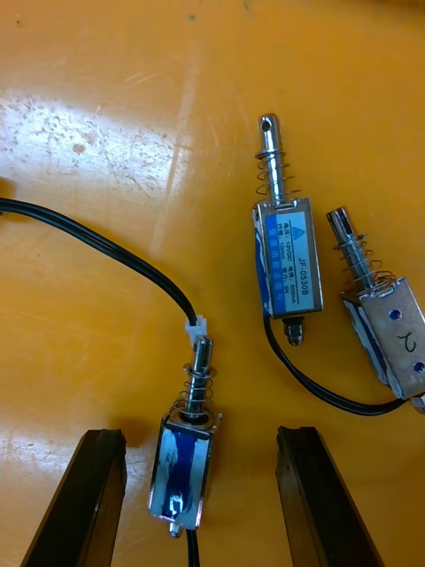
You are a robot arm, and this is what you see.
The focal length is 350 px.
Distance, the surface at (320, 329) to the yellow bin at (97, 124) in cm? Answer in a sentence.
distance from the surface at (320, 329) to the yellow bin at (97, 124) is roughly 8.8 centimetres

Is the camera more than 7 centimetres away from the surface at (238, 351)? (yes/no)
Yes.

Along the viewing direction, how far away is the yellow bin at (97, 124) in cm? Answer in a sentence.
The range from the camera to the yellow bin at (97, 124) is 9.8 centimetres.

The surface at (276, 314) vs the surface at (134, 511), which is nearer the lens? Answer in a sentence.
In the depth comparison of the surface at (276, 314) and the surface at (134, 511), the closer one is the surface at (276, 314).

